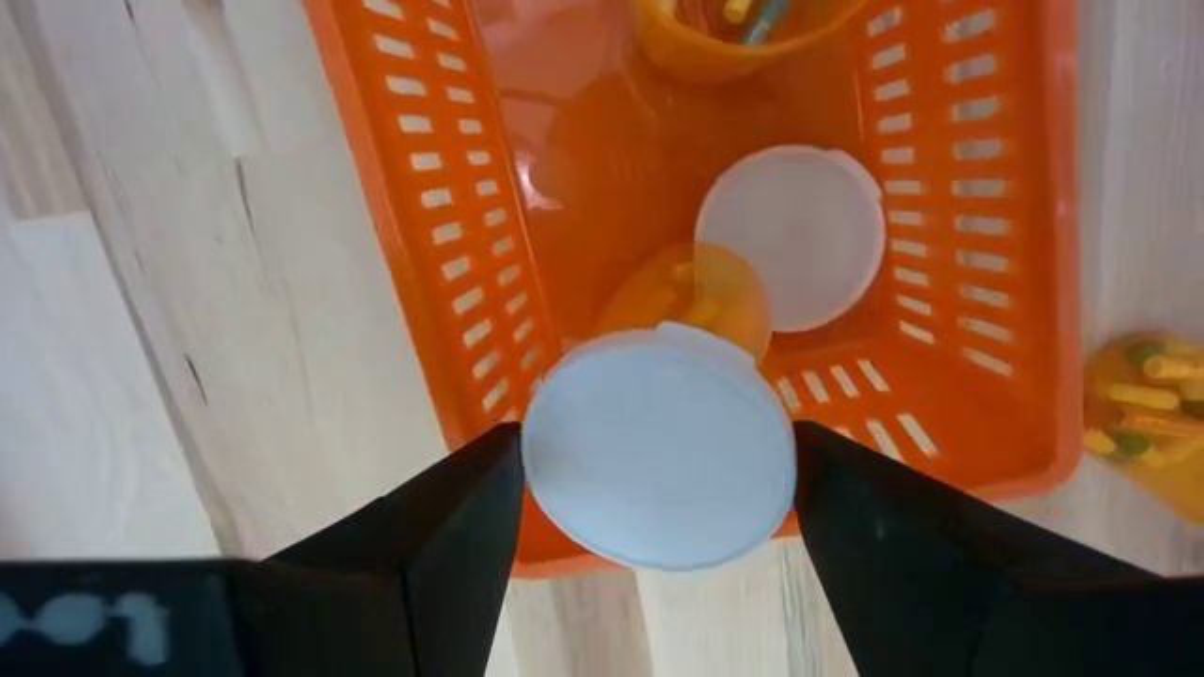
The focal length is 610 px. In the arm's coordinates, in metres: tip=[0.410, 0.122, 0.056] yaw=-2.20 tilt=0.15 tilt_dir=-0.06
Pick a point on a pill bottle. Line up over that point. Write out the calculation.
Pill bottle: pixel (657, 448)
Spot straight below the gripper: (663, 449)
Offset right in the image ≈ -0.001 m
Offset up in the image ≈ 0.008 m
Image right, in the arm's axes = (cos(yaw), sin(yaw)) = (cos(-2.20), sin(-2.20)) = (-0.589, -0.808)
Image up, in the arm's axes = (-sin(yaw), cos(yaw)) = (0.808, -0.589)
Move = offset right × image right + offset up × image up = -0.001 × (-0.589, -0.808) + 0.008 × (0.808, -0.589) = (0.007, -0.004) m
Goal = tip + move = (0.410, 0.122) + (0.007, -0.004) = (0.417, 0.118) m
Length of the move = √(0.007² + (-0.004)²) = 0.008 m
Lined up before moving (within 0.02 m)? 0.008 < 0.02, so yes
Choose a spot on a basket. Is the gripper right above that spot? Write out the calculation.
Basket: pixel (471, 283)
Spot straight below the gripper: (663, 449)
Offset right in the image ≈ -0.039 m
Offset up in the image ≈ 0.028 m
Image right, in the arm's axes = (cos(yaw), sin(yaw)) = (cos(-2.20), sin(-2.20)) = (-0.589, -0.808)
Image up, in the arm's axes = (-sin(yaw), cos(yaw)) = (0.808, -0.589)
Move = offset right × image right + offset up × image up = -0.039 × (-0.589, -0.808) + 0.028 × (0.808, -0.589) = (0.046, 0.015) m
Goal = tip + move = (0.410, 0.122) + (0.046, 0.015) = (0.456, 0.137) m
Length of the move = √(0.046² + 0.015²) = 0.048 m
Lined up (within 0.02 m)? 0.048 ≥ 0.02, so no
